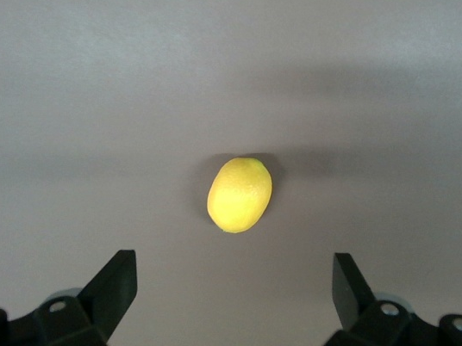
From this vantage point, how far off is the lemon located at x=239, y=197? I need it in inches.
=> 12.9 in
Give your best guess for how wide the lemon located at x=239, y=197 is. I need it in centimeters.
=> 6.0 cm
